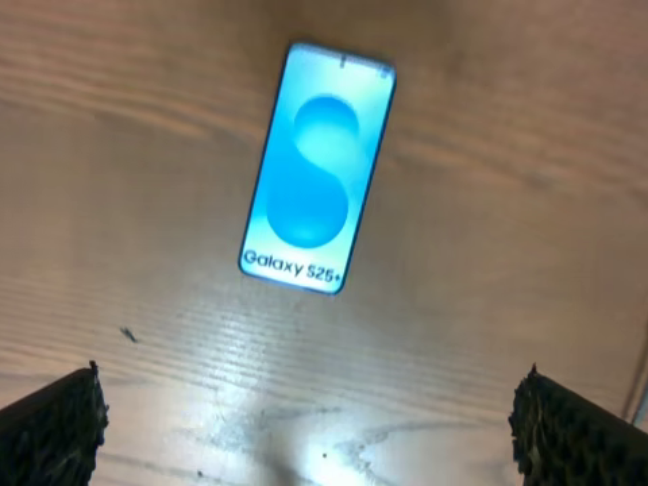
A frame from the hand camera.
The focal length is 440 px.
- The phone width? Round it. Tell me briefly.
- 0.07 m
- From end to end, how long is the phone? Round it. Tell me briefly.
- Maybe 0.16 m.
